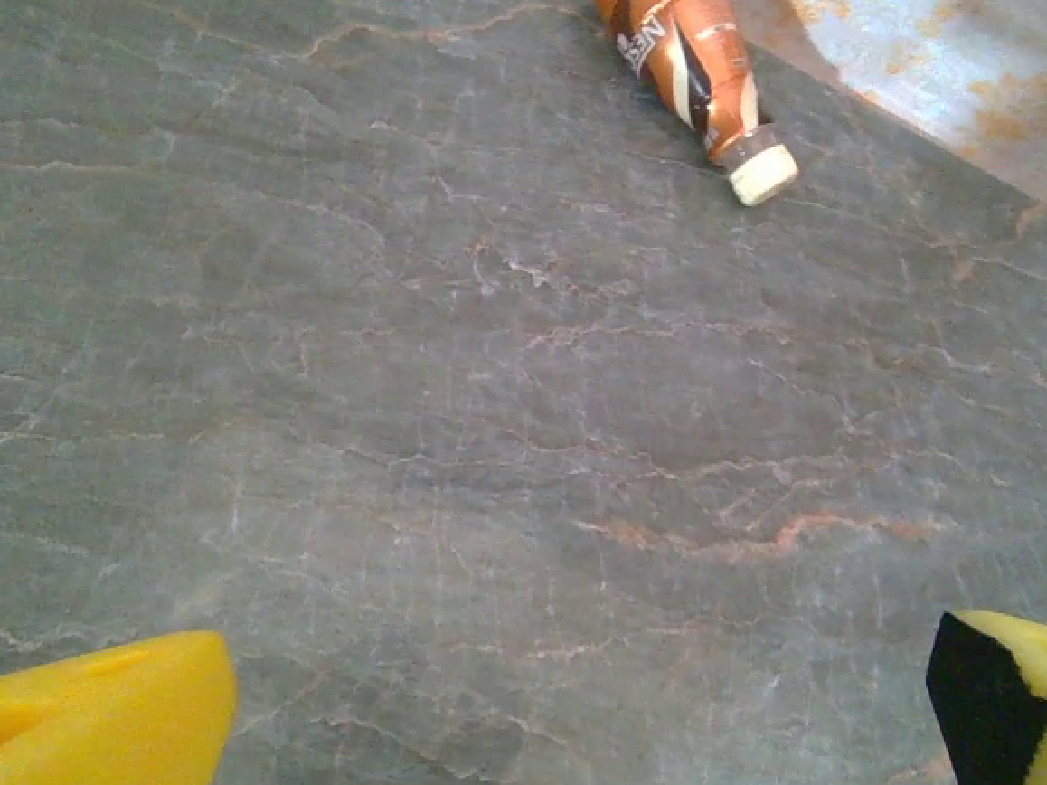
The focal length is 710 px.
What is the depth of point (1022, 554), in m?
0.345
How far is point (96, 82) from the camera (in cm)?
31.4
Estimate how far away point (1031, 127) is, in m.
0.415
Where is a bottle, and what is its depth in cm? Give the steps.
Position in the image: (682, 46)
Edge pixels: (654, 86), (742, 40)
Size in the image = √((742 − 654)² + (86 − 40)²) = 99 px
Real size ≈ 4.8 cm
Distance = focal length × real size / size in the image = 710 × 4.8 / 99 = 34.4 cm
